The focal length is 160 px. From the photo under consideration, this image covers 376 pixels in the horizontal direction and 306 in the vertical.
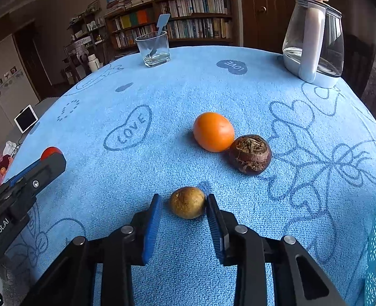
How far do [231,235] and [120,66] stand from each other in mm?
448

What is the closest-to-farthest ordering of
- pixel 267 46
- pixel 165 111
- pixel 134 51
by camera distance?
1. pixel 165 111
2. pixel 267 46
3. pixel 134 51

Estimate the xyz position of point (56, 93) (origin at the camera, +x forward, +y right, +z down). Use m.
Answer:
(2.593, -2.934, -1.380)

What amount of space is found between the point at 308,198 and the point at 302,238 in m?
0.038

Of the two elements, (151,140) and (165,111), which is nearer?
(151,140)

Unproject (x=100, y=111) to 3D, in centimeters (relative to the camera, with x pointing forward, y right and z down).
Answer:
(23.1, -14.1, -6.9)

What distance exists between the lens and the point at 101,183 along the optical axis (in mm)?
150

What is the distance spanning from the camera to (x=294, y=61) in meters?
0.235

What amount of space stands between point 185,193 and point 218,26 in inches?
65.53

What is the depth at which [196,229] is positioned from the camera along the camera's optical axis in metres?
0.116

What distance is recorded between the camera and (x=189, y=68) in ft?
0.941

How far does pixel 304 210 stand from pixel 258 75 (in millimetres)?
241

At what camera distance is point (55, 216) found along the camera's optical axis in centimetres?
12.7

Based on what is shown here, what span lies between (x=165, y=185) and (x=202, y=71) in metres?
0.227

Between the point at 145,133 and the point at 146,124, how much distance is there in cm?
1.5

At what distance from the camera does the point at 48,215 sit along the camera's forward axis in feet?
0.415

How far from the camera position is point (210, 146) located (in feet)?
0.481

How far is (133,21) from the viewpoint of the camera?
1404 millimetres

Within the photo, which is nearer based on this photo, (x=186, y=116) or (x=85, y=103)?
(x=186, y=116)

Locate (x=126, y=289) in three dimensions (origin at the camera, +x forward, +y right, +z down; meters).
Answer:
(0.039, -0.021, 0.048)

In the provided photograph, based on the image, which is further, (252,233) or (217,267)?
(217,267)

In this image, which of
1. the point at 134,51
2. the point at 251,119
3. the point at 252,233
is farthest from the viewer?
the point at 134,51

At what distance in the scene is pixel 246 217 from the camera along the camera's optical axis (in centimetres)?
11.6
